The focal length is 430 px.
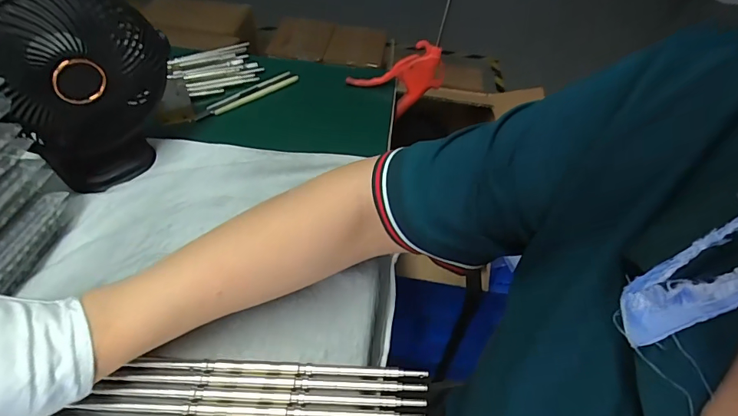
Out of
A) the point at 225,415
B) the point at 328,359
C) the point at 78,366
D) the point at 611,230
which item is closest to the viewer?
the point at 611,230

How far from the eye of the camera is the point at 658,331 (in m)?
0.17

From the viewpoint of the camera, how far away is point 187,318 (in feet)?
0.95

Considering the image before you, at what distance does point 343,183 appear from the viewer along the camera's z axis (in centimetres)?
30.1

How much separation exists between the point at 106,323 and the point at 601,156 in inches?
11.89

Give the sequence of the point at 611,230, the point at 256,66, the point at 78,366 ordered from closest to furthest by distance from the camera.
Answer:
the point at 611,230
the point at 78,366
the point at 256,66

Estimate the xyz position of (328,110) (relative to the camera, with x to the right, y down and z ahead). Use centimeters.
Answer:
(-5.7, -13.7, 60.8)

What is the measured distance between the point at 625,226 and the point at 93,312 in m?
0.30

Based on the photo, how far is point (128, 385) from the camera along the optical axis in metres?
0.30

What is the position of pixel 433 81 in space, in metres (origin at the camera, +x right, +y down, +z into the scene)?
(0.083, -0.161, 0.548)

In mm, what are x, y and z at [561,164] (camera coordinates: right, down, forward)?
(101, -23, 226)

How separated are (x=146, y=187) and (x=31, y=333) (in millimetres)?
197

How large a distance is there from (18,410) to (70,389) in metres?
0.02

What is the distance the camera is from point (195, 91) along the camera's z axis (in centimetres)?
54.7

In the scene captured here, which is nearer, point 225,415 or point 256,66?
point 225,415

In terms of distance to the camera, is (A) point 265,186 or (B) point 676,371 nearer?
(B) point 676,371

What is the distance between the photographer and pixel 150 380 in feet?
1.00

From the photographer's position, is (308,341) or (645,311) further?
(308,341)

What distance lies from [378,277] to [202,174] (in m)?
0.21

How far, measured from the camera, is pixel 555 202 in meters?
0.23

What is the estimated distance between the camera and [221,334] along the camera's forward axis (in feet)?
1.07

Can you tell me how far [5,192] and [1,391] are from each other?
16.2 cm

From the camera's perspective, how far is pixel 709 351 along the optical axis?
0.16m
